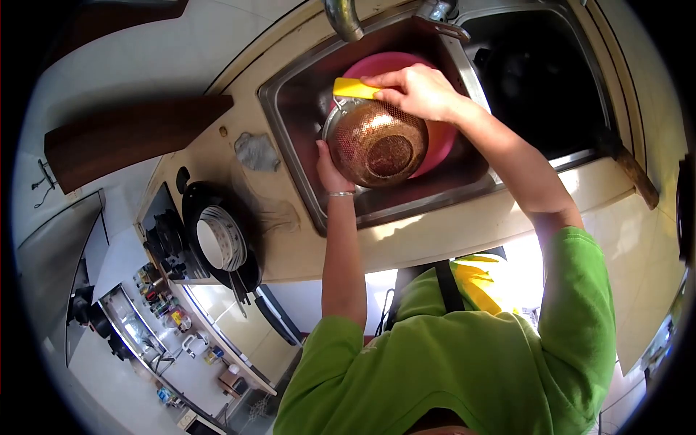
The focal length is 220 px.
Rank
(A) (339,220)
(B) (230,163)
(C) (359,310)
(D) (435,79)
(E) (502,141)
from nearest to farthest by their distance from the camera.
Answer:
(E) (502,141)
(D) (435,79)
(C) (359,310)
(A) (339,220)
(B) (230,163)

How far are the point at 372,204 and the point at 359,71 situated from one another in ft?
1.136

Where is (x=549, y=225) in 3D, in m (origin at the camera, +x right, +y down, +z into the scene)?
(0.228, 0.018, 0.184)

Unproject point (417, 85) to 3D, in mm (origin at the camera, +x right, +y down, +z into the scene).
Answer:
(76, -149, 229)

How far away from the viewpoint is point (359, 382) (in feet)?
0.603

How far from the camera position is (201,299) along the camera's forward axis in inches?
89.28

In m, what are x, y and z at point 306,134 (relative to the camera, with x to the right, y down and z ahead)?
(-0.120, -0.191, 0.535)

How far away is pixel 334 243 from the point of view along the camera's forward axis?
1.250ft

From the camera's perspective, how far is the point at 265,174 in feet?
1.516

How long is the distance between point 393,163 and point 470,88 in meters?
0.194

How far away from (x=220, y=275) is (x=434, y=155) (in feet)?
2.783

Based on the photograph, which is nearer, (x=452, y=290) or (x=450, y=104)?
(x=450, y=104)

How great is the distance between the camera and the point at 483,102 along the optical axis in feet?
0.981

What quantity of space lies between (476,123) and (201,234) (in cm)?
58.2

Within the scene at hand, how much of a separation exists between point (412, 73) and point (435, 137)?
231mm

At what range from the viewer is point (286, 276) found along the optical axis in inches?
22.20

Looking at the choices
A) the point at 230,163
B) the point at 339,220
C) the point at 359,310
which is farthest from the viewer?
the point at 230,163

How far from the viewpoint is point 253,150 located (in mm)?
424

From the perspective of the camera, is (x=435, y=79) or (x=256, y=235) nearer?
(x=435, y=79)

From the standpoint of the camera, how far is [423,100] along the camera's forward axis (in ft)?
0.771

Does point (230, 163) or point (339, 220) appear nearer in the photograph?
point (339, 220)

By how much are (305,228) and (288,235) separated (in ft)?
0.172

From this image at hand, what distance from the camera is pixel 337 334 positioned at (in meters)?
0.255
